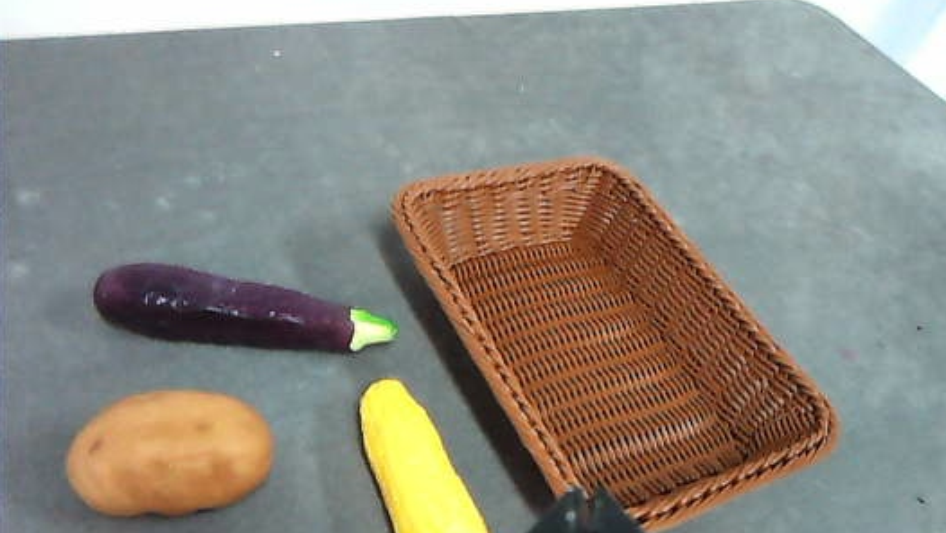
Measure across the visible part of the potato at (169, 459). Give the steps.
True size ≈ 6.1 cm
Edge pixels: (167, 391), (171, 513)
Apparent size = √((171 − 167)² + (513 − 391)²) = 122 px
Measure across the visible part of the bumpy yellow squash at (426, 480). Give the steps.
True size ≈ 3.9 cm
Edge pixels: (385, 501), (452, 467)
Apparent size = √((452 − 385)² + (501 − 467)²) = 75 px
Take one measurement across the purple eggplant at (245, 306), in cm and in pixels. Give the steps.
True size ≈ 3.7 cm
Edge pixels: (239, 343), (250, 283)
Apparent size = √((250 − 239)² + (343 − 283)²) = 61 px
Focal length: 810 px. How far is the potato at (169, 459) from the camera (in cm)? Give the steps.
Depth = focal length × true size ÷ apparent size = 810 × 6.1 ÷ 122 = 40.5 cm
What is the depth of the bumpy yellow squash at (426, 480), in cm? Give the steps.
Depth = focal length × true size ÷ apparent size = 810 × 3.9 ÷ 75 = 42.1 cm
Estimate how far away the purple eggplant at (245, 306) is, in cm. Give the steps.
Depth = focal length × true size ÷ apparent size = 810 × 3.7 ÷ 61 = 49.1 cm
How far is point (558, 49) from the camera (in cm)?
85.1
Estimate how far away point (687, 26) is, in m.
0.965
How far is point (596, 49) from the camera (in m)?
0.871
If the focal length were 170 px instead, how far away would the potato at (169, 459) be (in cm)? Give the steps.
Depth = focal length × true size ÷ apparent size = 170 × 6.1 ÷ 122 = 8.5 cm
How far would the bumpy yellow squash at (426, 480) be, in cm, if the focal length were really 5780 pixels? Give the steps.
Depth = focal length × true size ÷ apparent size = 5780 × 3.9 ÷ 75 = 300.6 cm
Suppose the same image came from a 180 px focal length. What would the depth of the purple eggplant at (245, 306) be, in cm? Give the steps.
Depth = focal length × true size ÷ apparent size = 180 × 3.7 ÷ 61 = 10.9 cm
